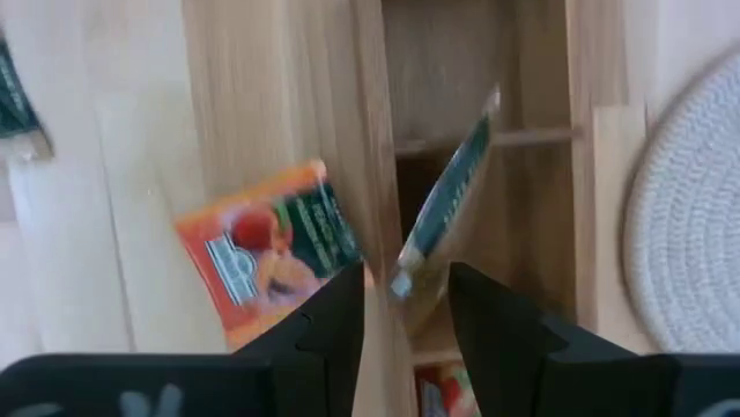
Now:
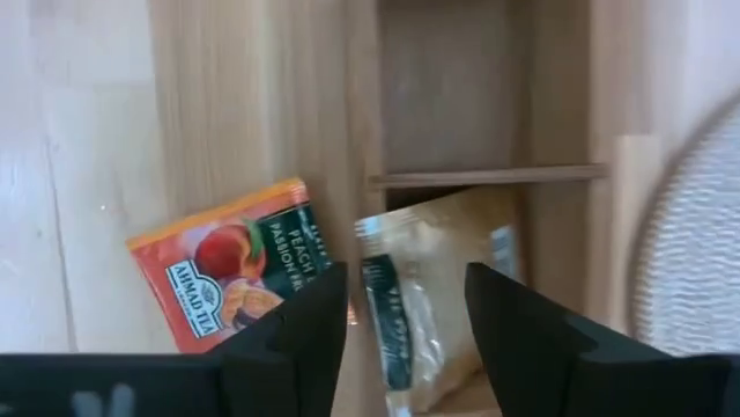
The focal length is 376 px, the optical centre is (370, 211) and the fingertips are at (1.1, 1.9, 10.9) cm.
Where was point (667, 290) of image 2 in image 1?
[655, 243]
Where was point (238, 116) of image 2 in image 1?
[263, 108]
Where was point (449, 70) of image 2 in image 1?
[446, 56]
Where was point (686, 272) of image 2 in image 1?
[671, 227]
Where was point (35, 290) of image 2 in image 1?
[93, 268]
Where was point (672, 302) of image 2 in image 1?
[660, 255]
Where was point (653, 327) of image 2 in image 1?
[644, 278]
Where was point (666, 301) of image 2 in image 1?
[654, 254]
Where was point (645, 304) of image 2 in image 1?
[635, 257]
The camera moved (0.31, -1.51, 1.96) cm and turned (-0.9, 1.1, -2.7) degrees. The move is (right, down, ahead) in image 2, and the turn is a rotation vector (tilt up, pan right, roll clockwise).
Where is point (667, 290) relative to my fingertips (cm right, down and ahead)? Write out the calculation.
Same point in image 1: (655, 243)
Lens distortion: small
Without the rotation = (655, 243) rotated by (0.9, -1.1, 2.7) degrees = (642, 250)
Shift in y = 250 - 290 = -40 px
Pixels from centre = 250 - 211 = 39 px
Depth = (focal length * move down - pixels from centre * move ahead) / shift = (376 * (-1.51) - 39 * 1.96) / (-40) = (-567.76 - 76.44) / (-40) = -644.2 / (-40) = 16.1 cm
Right of the camera: about 12.9 cm
Down from the camera: about 3.4 cm
Offset = (right, down, depth) - fingertips = (12.9, 3.4, 16.1) - (1.1, 1.9, 10.9) = (11.8, 1.5, 5.2) cm
Is that point where the fingertips would close? no
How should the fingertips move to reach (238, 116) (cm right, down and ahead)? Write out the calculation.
Same point in image 1: (263, 108)
Lens distortion: small
Without the rotation = (263, 108) rotated by (0.9, -1.1, 2.7) degrees = (260, 96)
Shift in x = 260 - 238 = 22 px
Pixels from centre = 260 - 370 = -110 px
Depth = (focal length * move right - pixels from centre * move ahead) / shift = (376 * 0.31 - (-110) * 1.96) / 22 = (116.56 - (-215.6)) / 22 = 332.16 / 22 = 15.1 cm
Right of the camera = (x - centre x) * depth / focal length = (238 - 370) * 15.1 / 376 = -5.3 cm
Down from the camera = (y - centre y) * depth / focal length = (116 - 211) * 15.1 / 376 = -3.8 cm
Offset = (right, down, depth) - fingertips = (-5.3, -3.8, 15.1) - (1.1, 1.9, 10.9) = (-6.4, -5.7, 4.2) cm
Is that point where the fingertips would close? no
